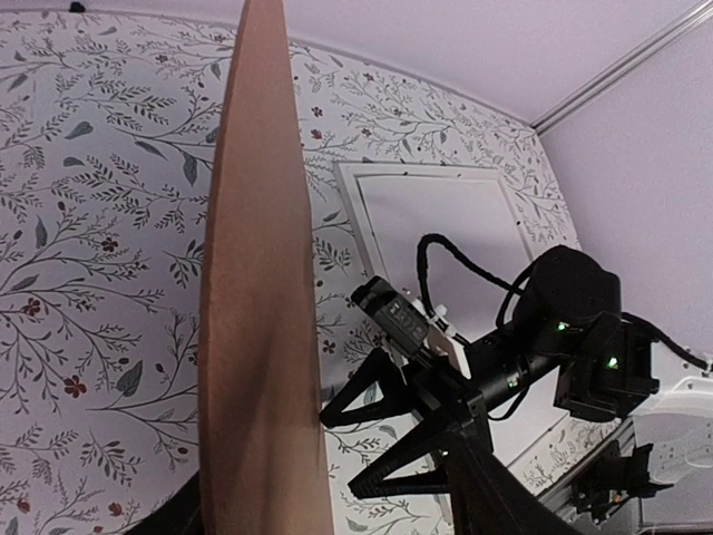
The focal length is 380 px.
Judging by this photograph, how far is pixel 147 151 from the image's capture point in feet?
1.096

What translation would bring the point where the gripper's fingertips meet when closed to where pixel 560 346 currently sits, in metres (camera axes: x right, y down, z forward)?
(0.146, 0.007, 0.143)

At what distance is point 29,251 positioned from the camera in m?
0.247

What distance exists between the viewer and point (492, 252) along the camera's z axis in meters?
0.547

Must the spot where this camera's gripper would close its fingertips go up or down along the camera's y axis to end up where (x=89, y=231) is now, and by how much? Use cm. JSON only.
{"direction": "up", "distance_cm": 7.9}

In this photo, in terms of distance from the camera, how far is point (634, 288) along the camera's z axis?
66.3cm

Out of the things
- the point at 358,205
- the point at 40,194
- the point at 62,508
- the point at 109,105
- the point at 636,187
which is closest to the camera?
the point at 62,508

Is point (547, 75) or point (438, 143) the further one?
point (547, 75)

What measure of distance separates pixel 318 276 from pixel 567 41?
673 mm

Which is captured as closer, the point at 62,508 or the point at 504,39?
the point at 62,508

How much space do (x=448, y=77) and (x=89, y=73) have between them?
606 millimetres

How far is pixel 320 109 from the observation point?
0.470 m

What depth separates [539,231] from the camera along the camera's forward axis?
646 millimetres

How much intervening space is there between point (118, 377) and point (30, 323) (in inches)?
3.54

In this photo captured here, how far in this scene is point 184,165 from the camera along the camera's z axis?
0.350 m

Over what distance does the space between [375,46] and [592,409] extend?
1.928 ft

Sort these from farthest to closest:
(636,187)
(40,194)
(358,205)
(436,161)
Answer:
(636,187)
(436,161)
(358,205)
(40,194)

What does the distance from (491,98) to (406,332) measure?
69.0cm

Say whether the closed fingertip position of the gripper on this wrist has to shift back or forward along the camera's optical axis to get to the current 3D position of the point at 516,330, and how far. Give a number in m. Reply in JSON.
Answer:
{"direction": "forward", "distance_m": 0.169}

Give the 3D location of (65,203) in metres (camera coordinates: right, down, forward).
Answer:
(-0.263, -0.054, 0.275)

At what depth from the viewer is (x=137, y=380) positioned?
0.871 feet

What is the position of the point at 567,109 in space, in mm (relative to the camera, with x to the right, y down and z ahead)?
(521, -370, 772)

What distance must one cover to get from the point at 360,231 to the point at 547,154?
67.5 cm

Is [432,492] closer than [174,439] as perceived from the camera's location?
Yes

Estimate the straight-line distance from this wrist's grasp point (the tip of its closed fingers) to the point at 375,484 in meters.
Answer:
0.151

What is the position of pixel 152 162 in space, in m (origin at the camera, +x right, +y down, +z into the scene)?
(-0.200, -0.099, 0.333)

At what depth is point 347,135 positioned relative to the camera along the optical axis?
0.478 meters
